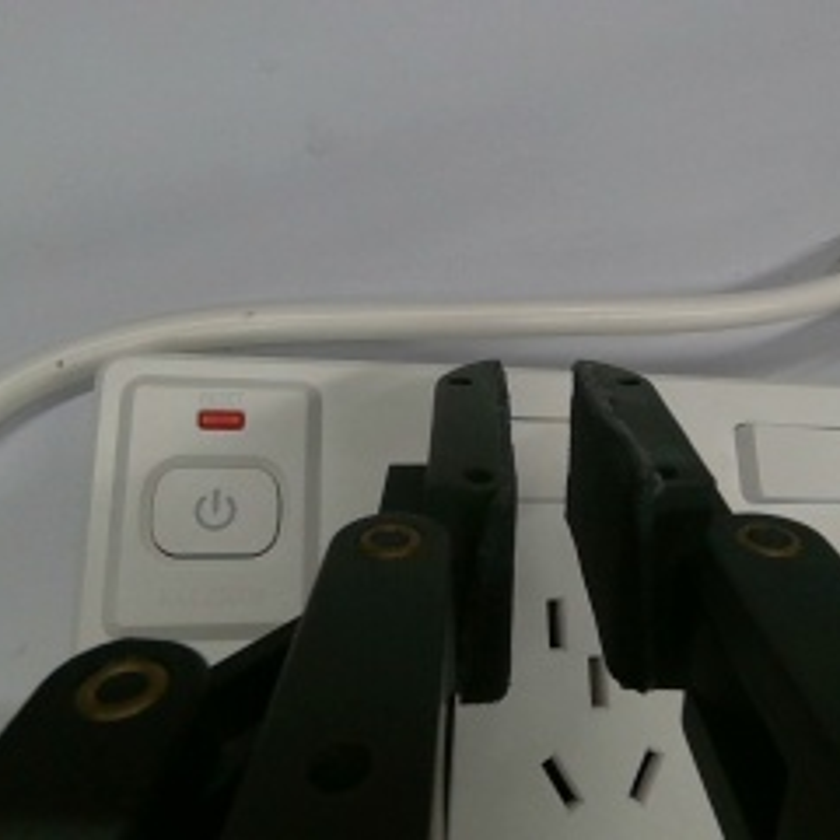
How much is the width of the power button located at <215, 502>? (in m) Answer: approximately 0.018 m
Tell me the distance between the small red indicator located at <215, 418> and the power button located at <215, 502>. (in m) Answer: approximately 0.013 m
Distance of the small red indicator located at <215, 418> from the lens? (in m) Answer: approximately 0.115 m
